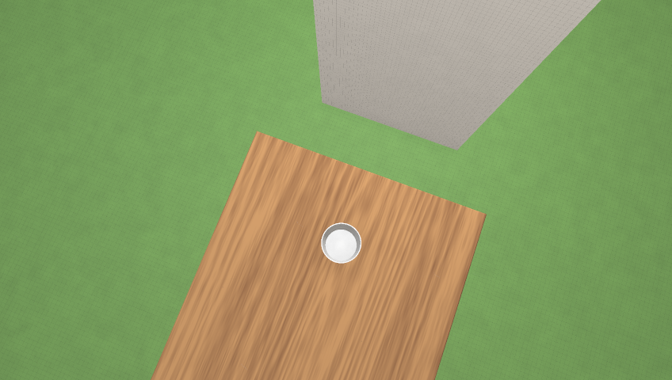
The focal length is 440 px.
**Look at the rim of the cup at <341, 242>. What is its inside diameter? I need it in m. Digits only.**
0.071

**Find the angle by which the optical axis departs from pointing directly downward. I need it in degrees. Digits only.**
11

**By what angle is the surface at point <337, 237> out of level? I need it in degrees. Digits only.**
0

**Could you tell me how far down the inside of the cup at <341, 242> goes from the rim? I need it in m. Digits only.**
0.058

